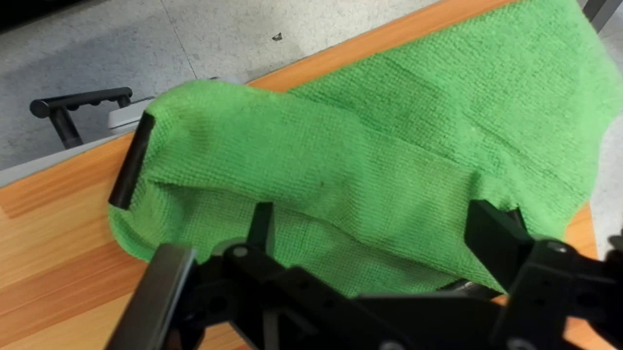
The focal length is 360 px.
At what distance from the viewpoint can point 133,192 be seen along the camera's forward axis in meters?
0.17

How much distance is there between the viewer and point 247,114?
0.16 m

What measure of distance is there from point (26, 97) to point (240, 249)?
80.8 cm

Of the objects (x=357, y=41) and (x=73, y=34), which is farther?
(x=73, y=34)

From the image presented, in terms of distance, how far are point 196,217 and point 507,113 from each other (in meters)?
0.17

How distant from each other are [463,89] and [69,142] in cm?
33.3

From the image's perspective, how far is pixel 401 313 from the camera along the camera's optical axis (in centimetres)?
8.9

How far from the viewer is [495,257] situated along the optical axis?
0.14 meters

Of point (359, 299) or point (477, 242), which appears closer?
point (359, 299)

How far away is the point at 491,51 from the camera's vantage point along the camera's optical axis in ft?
0.58

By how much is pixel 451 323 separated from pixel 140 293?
3.11 inches

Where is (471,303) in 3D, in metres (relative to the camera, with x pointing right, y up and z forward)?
(0.042, -0.033, 0.093)

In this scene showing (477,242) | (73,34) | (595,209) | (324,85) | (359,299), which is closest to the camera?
(359,299)

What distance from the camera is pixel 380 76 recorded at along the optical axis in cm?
17.5

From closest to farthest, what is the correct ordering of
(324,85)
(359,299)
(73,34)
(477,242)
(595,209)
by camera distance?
(359,299)
(477,242)
(324,85)
(73,34)
(595,209)

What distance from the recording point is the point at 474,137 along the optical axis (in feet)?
0.61

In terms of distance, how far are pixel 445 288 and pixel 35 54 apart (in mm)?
820

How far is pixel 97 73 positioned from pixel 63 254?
64.3cm

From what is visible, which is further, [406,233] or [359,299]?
[406,233]

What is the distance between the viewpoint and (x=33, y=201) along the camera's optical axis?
17.6 centimetres

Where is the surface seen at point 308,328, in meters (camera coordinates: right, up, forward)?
(-0.001, -0.034, 0.080)

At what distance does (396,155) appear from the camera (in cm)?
18.0

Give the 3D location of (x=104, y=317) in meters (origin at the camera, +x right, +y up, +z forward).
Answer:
(-0.113, -0.077, 0.196)
